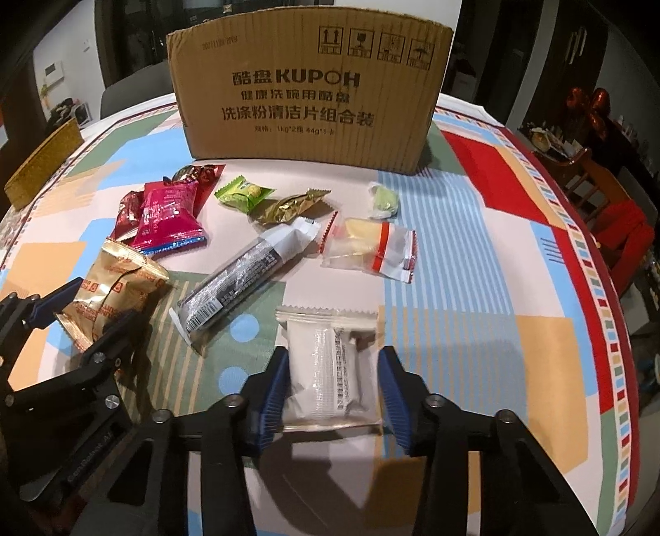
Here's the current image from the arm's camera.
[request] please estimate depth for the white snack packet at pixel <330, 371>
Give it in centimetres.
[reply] 9.9 cm
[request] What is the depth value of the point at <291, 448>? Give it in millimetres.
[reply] 103 mm
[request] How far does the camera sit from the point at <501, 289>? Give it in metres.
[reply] 0.159 m
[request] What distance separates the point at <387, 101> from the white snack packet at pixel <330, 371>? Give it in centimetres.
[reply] 19.0 cm
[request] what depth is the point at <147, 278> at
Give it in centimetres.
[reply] 12.4 cm
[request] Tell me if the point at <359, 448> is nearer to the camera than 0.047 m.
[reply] no
